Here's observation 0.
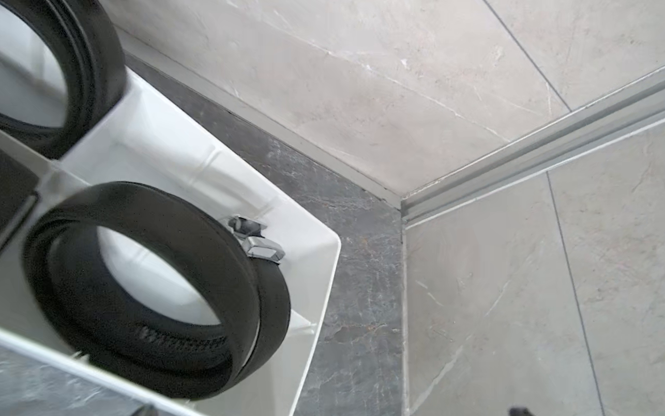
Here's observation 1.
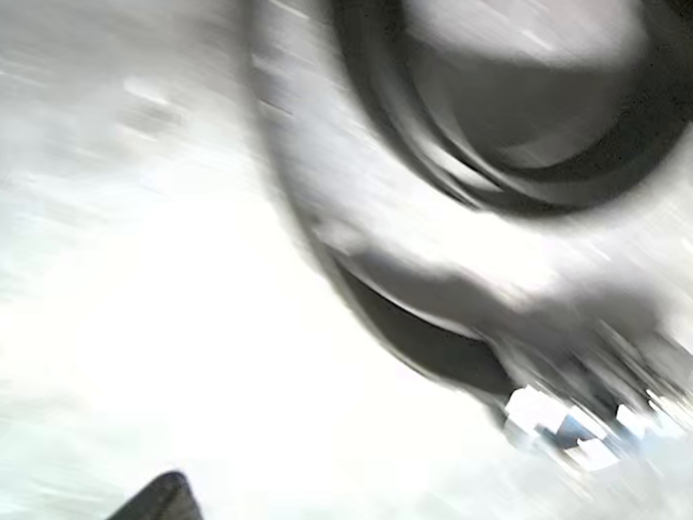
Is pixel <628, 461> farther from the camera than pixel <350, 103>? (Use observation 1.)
yes
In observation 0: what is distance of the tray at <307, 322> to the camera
Looks like 26.4 centimetres.
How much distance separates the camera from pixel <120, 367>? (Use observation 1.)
Approximately 20.3 centimetres.
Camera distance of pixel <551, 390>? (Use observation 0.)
Somewhere near 34.5 centimetres.
